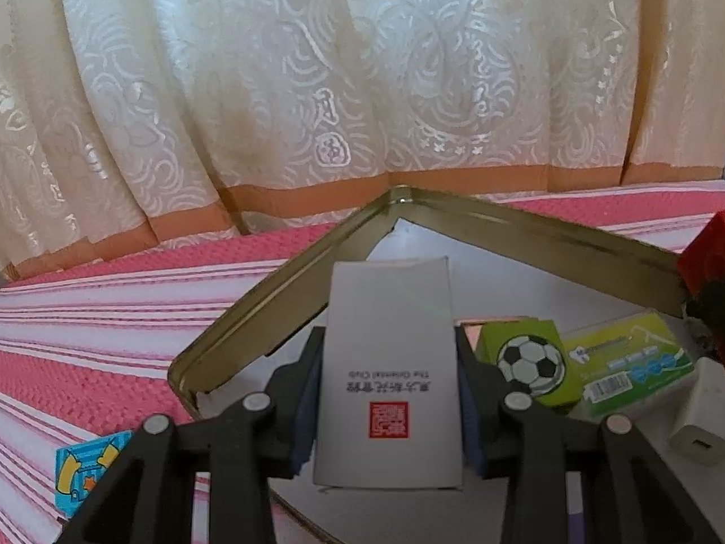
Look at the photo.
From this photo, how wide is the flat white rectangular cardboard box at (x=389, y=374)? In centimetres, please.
4.0
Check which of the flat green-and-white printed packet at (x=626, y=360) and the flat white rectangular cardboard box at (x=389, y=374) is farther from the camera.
flat green-and-white printed packet
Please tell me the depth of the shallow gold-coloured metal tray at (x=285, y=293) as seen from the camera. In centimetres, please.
18.4
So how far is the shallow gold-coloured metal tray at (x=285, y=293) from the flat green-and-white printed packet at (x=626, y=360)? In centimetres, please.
17.9
